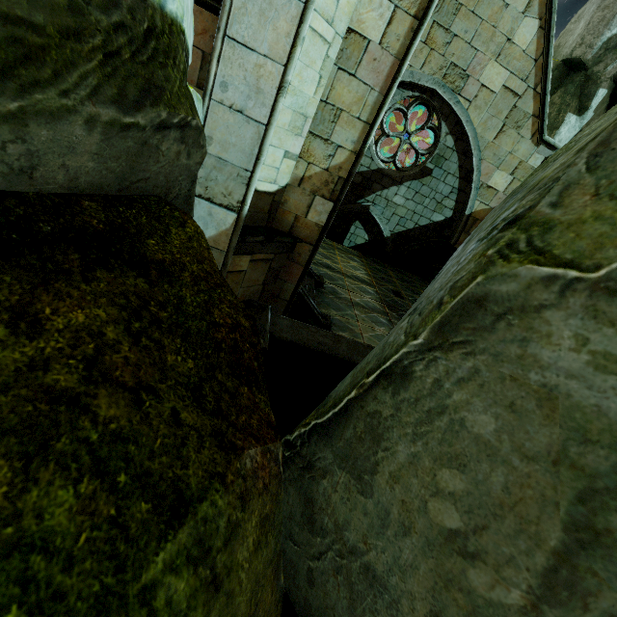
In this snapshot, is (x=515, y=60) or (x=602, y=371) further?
(x=515, y=60)

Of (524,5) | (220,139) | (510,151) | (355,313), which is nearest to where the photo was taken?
(220,139)

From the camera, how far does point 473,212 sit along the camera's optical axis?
14.1 metres

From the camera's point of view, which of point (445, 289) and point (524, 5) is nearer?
point (445, 289)

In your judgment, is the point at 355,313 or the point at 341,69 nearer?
the point at 341,69

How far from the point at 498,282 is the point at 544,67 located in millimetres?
15864

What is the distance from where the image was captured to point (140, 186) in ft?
3.97

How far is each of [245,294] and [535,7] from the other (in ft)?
46.1

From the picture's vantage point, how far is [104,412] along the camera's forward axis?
67cm

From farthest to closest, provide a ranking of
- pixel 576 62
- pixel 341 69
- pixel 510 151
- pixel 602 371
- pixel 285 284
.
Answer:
pixel 576 62 > pixel 510 151 > pixel 285 284 > pixel 341 69 > pixel 602 371

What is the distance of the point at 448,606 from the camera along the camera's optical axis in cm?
80

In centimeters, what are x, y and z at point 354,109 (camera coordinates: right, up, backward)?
(67, 291, -452)

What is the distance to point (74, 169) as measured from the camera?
95 cm

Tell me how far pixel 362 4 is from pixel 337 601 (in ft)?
18.7

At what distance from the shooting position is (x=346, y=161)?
4.89 m

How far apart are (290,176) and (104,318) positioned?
4.71 meters

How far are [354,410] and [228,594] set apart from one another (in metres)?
0.62

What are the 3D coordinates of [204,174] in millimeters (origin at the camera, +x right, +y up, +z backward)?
(-1264, 1629, -3764)

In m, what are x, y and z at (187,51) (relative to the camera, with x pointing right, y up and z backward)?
(-0.49, 1.03, -1.24)

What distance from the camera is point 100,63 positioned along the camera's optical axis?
913 mm

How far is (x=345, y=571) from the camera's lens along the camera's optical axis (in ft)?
3.69

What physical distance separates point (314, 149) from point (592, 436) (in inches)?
196

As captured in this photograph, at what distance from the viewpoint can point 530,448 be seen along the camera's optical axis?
0.70 meters
